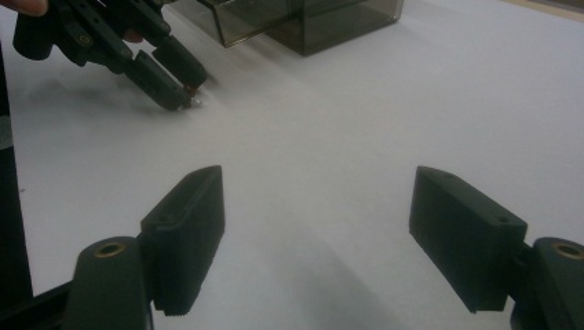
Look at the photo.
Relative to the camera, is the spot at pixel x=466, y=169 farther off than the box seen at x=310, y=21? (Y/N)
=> N
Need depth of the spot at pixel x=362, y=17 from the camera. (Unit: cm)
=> 29.2 centimeters
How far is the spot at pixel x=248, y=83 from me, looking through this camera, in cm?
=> 25.1 centimeters
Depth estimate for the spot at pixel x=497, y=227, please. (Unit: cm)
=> 6.8 centimeters
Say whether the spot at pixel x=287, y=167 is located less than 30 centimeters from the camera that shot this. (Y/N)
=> Y
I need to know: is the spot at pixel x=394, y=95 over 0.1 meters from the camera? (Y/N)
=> Y
